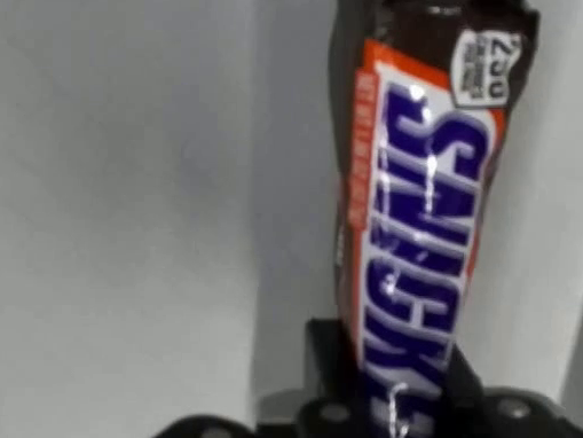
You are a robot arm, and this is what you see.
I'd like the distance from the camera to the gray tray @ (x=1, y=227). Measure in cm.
I'd say 17.5 centimetres.
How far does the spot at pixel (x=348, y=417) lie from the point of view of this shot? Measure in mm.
Roughly 126 millimetres from the viewpoint.
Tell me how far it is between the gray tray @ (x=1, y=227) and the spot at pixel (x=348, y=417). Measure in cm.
It's about 9.1 centimetres.
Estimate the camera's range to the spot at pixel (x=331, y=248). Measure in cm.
18.9 centimetres from the camera.
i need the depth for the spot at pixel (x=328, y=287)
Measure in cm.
Somewhere near 19.2 centimetres.
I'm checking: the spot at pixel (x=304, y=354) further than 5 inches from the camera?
Yes
